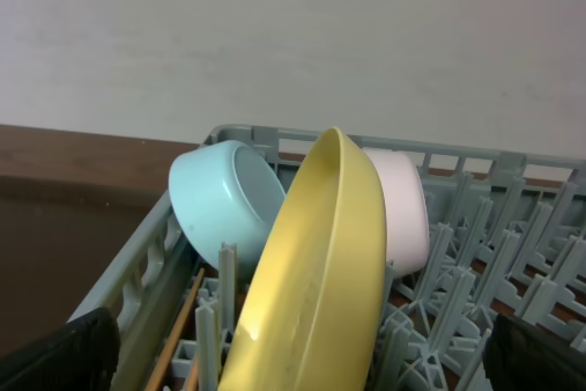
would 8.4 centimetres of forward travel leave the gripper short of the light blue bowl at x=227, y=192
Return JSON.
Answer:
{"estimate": true}
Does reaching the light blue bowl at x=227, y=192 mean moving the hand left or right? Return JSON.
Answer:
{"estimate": "left"}
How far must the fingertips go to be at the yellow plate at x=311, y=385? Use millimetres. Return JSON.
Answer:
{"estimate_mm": 13}
